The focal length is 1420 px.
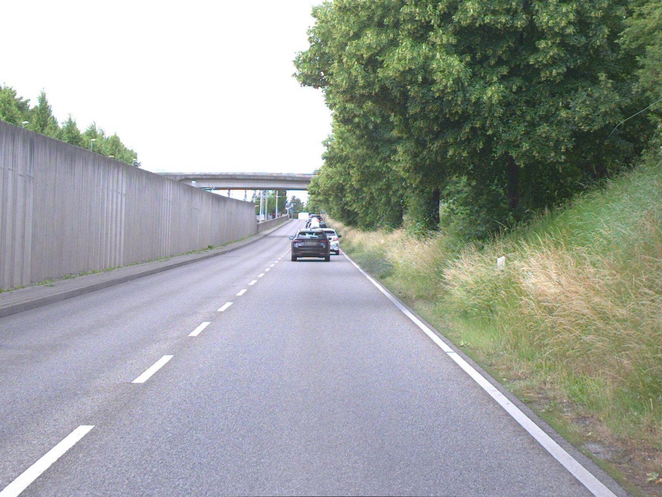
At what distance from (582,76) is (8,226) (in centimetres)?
1135

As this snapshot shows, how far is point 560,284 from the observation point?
16459 millimetres

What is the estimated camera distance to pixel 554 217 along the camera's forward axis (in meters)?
26.3

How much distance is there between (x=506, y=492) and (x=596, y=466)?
3.67 feet

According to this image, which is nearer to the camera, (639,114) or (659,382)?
(659,382)

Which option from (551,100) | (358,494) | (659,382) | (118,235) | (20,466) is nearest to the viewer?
(358,494)

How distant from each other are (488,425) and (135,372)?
4960 millimetres

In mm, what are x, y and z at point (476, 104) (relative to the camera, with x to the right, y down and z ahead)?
(2711, -2665, 26436)

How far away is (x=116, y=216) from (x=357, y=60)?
15024mm

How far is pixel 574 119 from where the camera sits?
86.3 ft

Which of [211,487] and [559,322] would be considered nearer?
[211,487]

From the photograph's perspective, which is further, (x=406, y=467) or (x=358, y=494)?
(x=406, y=467)

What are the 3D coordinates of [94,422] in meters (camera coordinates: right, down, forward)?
(-1.85, 1.35, 11.08)

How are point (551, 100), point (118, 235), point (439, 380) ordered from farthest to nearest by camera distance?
point (118, 235) > point (551, 100) > point (439, 380)

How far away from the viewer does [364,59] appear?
91.3ft

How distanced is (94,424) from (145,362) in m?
4.99

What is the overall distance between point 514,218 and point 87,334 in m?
11.3

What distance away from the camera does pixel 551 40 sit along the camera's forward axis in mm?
28916

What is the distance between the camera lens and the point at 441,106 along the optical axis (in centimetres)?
2676

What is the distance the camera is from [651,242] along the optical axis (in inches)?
698

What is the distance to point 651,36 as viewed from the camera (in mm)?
25400

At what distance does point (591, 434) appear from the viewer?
34.6ft

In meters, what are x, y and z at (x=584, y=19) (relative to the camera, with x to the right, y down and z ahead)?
(4.60, -4.14, 25.77)
